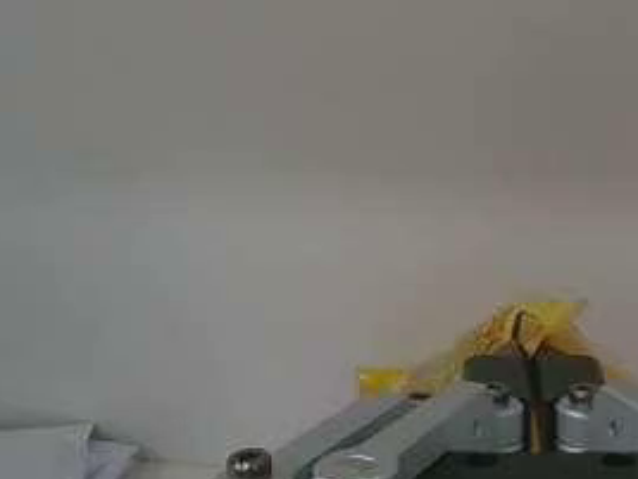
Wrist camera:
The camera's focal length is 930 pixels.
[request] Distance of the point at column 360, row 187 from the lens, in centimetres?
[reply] Estimated at 41.5 centimetres.
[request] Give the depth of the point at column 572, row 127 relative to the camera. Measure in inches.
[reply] 15.0 inches or so.
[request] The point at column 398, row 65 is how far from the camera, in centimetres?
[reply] About 38.9 centimetres from the camera.
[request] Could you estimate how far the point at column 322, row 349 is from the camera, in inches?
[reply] That's 17.6 inches.
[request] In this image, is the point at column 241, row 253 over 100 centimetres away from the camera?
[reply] no
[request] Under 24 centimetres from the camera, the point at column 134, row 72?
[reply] no
